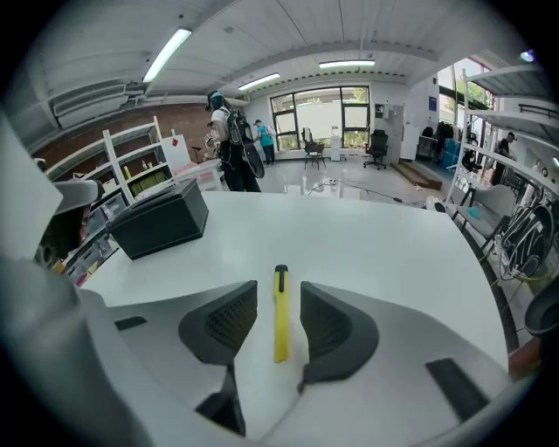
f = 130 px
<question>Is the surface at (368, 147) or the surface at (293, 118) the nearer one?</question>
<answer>surface at (368, 147)</answer>
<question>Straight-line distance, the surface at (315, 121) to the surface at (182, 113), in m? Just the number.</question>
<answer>4.19</answer>
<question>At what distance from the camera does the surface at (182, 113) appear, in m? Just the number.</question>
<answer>2.47</answer>
